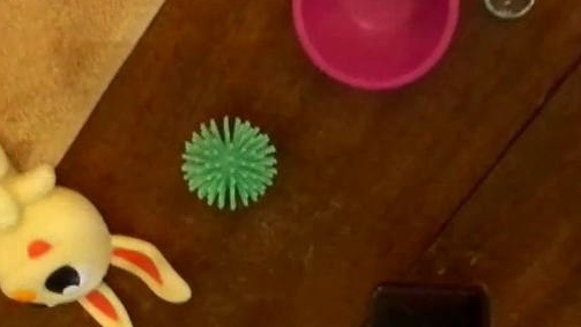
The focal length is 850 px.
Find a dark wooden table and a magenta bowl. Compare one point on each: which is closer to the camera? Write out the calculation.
Dark wooden table: pixel (351, 203), depth ≈ 38.6 cm
Magenta bowl: pixel (375, 5), depth ≈ 33.1 cm
Comparison: 33.1 < 38.6
Closer: magenta bowl
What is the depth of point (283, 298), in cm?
41.7
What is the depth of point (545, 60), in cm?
34.0
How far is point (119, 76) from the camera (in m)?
0.37
